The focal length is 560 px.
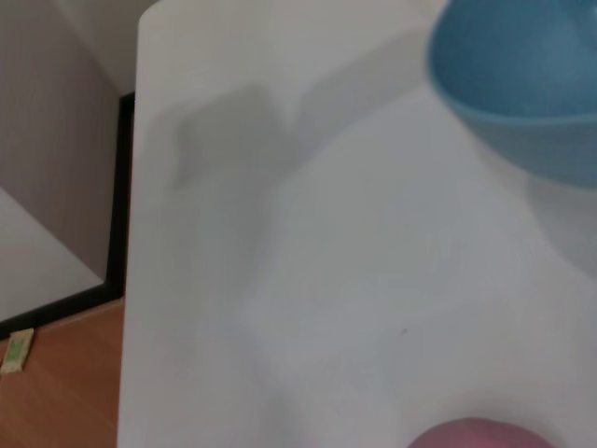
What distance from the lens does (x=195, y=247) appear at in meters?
0.35

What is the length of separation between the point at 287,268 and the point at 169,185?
0.426 feet

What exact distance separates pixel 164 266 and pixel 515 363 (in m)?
0.21

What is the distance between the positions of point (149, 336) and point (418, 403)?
156 mm

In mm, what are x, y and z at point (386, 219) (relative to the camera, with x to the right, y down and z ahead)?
(46, -3, 315)

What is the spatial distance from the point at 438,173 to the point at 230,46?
253mm

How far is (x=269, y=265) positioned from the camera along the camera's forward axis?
322 millimetres

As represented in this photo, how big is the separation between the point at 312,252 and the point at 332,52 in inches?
7.46

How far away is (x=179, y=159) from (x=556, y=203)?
25.5 centimetres

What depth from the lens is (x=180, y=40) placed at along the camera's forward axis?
1.733 ft

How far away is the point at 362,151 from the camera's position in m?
0.35

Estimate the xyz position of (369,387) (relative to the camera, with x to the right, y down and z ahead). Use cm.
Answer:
(3.0, 7.4, 25.8)

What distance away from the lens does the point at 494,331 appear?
255mm

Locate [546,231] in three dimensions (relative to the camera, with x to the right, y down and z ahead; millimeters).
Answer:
(118, 3, 278)

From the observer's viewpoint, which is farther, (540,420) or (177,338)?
(177,338)

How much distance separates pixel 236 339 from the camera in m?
0.30

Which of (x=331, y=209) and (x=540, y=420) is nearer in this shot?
(x=540, y=420)

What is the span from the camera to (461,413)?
23.8 cm

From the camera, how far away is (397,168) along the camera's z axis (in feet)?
1.10

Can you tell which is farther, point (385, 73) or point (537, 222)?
point (385, 73)

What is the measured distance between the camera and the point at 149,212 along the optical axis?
1.270 feet
